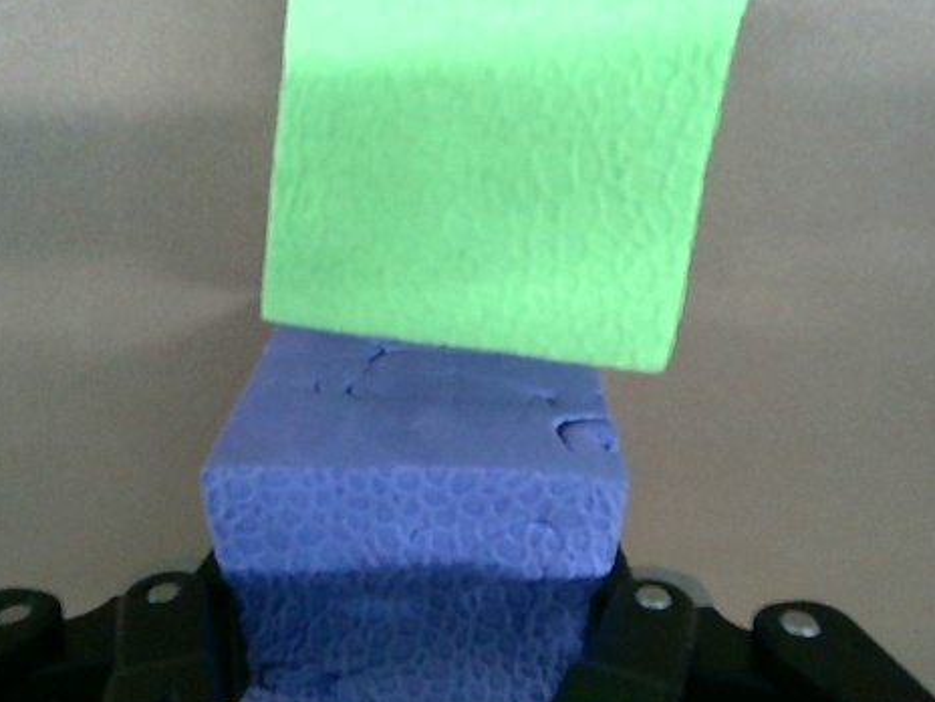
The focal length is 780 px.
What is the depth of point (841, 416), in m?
0.182
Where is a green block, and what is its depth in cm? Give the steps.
Pixel: (504, 61)
Opposite edges: (283, 85), (705, 164)
Size in the image = √((705 − 283)² + (164 − 85)²) = 429 px
Real size ≈ 5.6 cm
Distance from the camera = focal length × real size / size in the image = 780 × 5.6 / 429 = 10.2 cm
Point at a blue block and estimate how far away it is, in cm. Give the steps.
Pixel: (416, 503)
Opposite edges: (208, 516), (610, 568)
Size in the image = √((610 − 208)² + (568 − 516)²) = 405 px
Real size ≈ 5.9 cm
Distance from the camera = focal length × real size / size in the image = 780 × 5.9 / 405 = 11.4 cm
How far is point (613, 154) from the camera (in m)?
0.103
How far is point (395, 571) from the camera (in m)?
0.116
